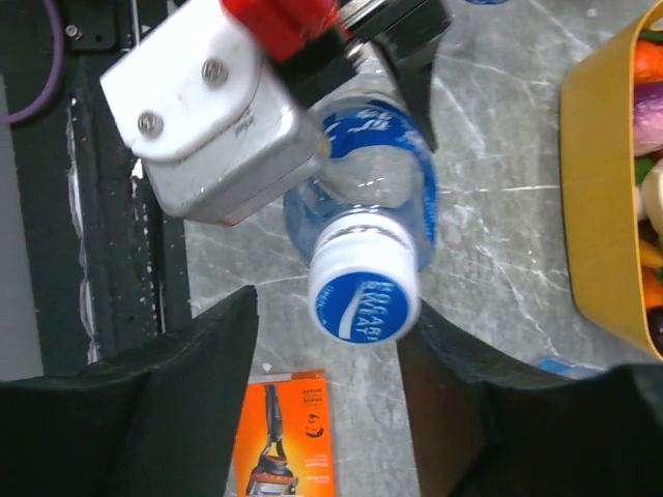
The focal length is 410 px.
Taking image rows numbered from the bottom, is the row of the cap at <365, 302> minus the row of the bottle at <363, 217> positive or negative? negative
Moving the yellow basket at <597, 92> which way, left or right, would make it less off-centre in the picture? left
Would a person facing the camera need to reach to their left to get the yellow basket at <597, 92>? yes
